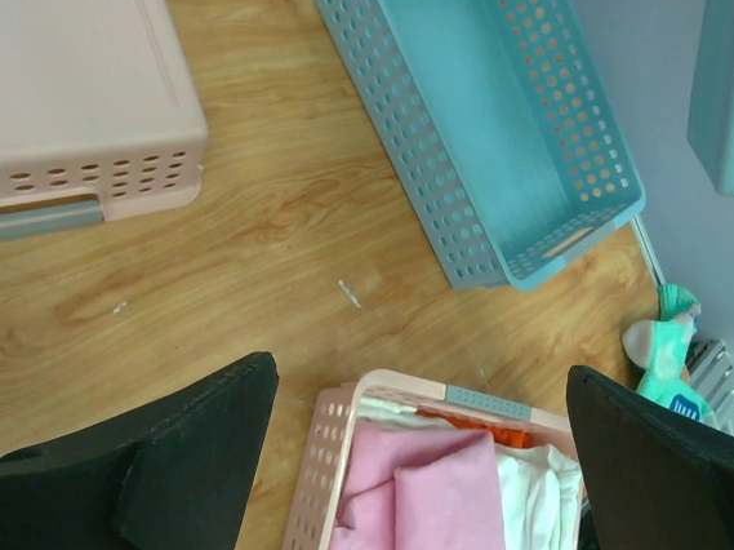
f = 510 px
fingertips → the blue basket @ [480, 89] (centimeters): 42
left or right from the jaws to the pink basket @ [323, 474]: left
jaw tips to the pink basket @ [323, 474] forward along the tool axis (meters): 0.04
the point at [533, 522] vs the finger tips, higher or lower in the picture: lower
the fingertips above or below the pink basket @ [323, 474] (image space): above
